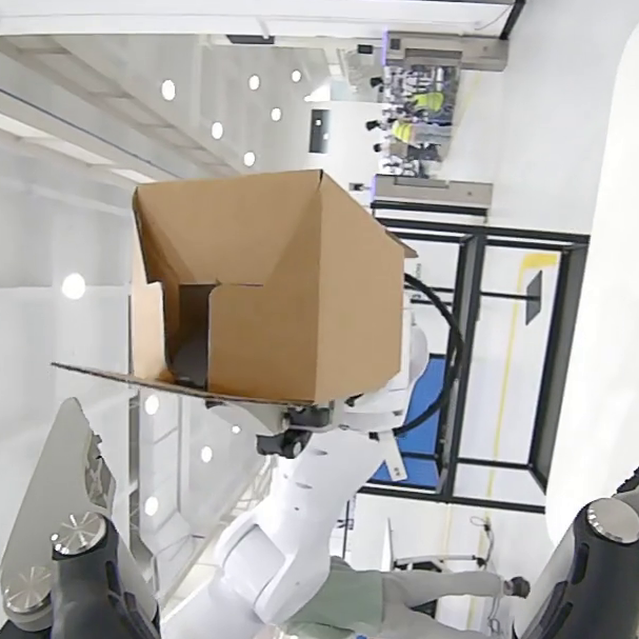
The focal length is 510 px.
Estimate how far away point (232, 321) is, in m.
0.179
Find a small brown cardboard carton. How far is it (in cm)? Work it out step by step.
Pixel: (264, 285)
Endpoints: (226, 396), (244, 176)
Span in the image = √((244 − 226)² + (396 − 176)²) = 221 px
Real span ≈ 7.8 cm
Depth = focal length × real span ÷ span in the image = 510 × 7.8 ÷ 221 = 18.0 cm
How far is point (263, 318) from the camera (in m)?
0.177
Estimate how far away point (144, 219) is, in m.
0.190
